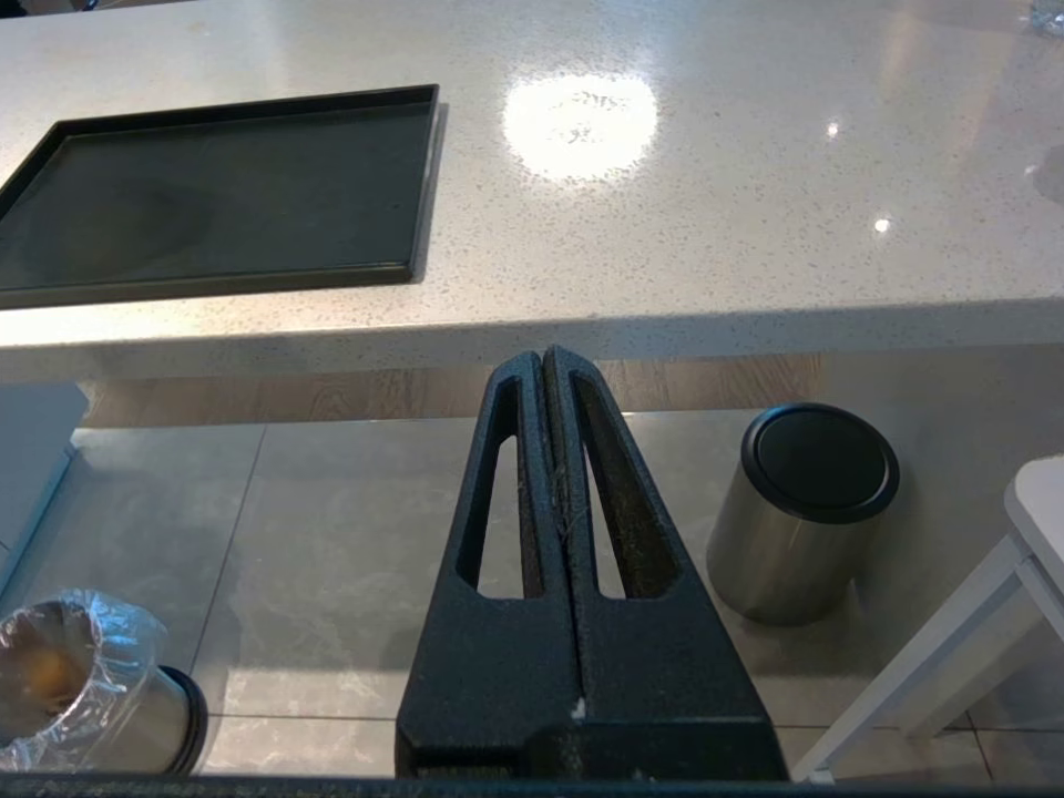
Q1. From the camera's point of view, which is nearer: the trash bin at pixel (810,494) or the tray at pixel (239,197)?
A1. tray

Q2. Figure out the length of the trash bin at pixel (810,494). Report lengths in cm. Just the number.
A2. 35.2

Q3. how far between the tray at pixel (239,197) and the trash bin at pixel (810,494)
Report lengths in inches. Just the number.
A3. 30.4

